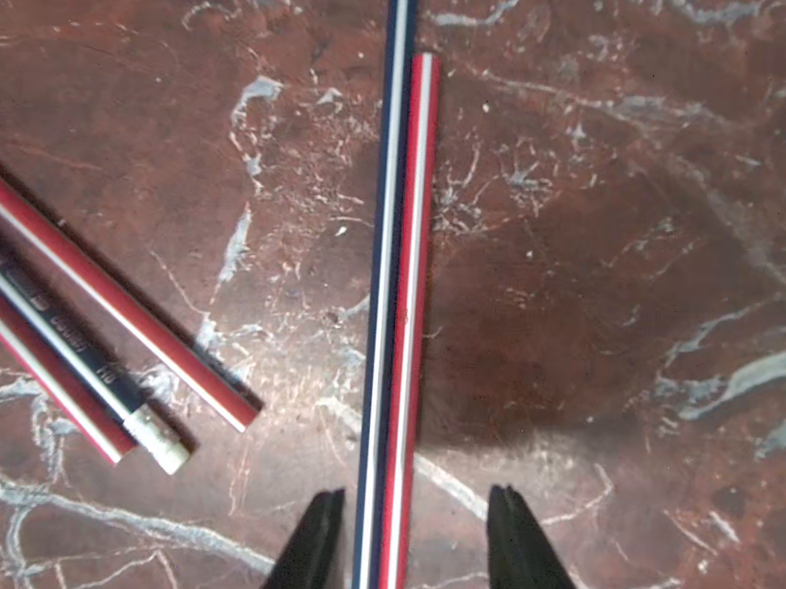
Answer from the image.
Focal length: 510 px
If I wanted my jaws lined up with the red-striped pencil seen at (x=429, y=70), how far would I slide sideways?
0.3 centimeters right
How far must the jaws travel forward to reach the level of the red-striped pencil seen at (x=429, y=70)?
7.1 centimeters
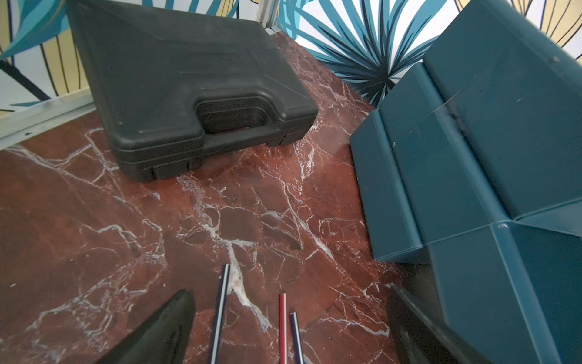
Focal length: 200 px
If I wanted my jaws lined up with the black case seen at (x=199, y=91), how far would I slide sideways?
9.4 centimeters left
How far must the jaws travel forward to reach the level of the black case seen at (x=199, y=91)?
16.2 centimeters
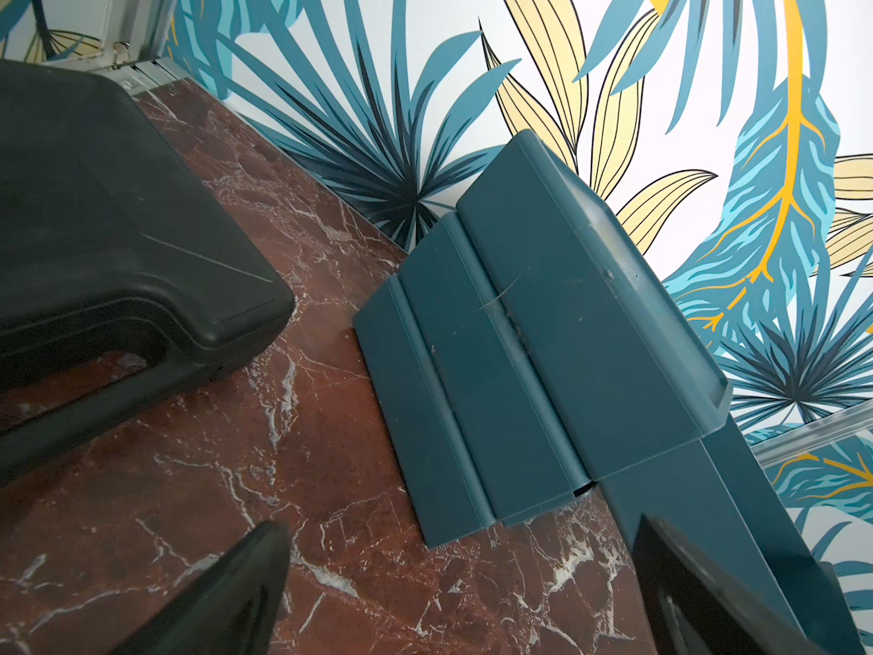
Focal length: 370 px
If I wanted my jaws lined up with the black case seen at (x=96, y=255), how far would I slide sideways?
17.4 centimeters left
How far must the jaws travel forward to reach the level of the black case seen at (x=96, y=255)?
10.8 centimeters
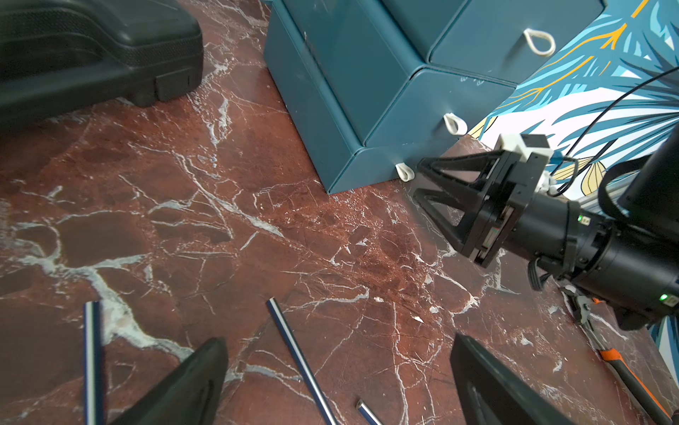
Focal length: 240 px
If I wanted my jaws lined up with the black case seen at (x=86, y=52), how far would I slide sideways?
18.9 centimeters left
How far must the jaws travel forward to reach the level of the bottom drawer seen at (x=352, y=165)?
15.9 centimeters
